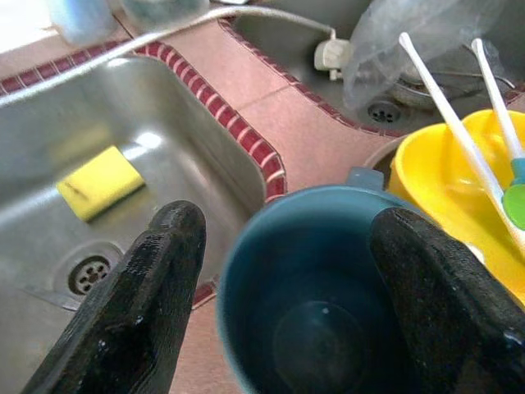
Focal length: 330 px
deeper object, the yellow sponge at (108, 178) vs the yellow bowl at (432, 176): yellow sponge
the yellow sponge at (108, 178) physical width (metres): 0.092
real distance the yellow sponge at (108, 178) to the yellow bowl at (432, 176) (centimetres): 39.6
